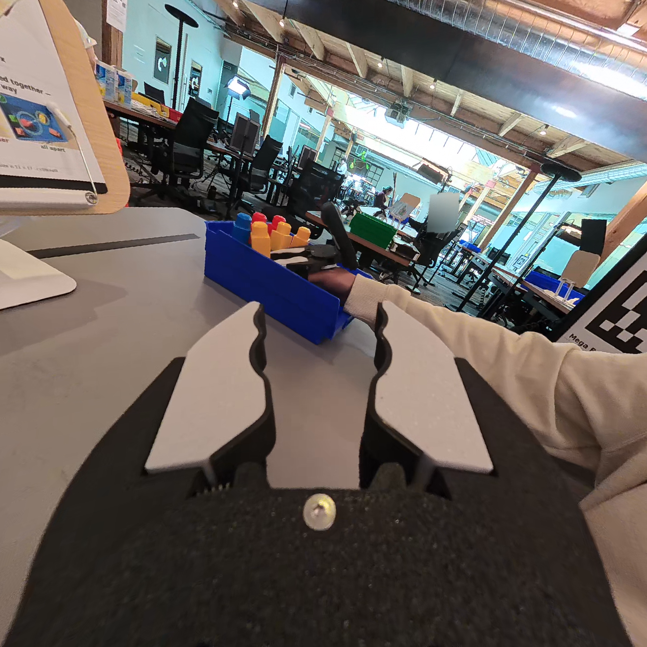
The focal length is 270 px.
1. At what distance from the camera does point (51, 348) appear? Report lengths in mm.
279mm, roughly.
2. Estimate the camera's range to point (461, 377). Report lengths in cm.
Around 8.3cm.
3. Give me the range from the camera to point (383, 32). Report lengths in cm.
Its depth is about 323.1cm.
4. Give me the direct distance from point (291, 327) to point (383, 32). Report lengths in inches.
176.7in or so.
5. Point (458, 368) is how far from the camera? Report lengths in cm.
Looks like 8.7cm.
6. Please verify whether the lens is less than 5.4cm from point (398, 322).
no
